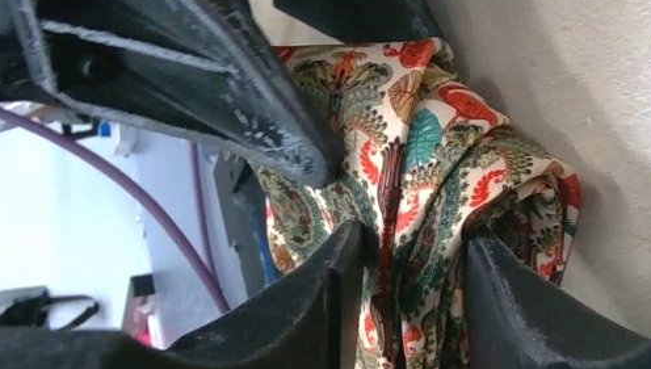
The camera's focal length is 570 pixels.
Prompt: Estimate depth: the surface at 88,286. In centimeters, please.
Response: Roughly 261.3 cm

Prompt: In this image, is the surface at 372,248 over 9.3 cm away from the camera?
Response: Yes

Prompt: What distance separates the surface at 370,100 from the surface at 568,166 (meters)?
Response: Roughly 0.053 m

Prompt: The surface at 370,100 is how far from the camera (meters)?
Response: Roughly 0.147 m

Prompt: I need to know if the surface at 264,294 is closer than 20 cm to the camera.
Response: Yes

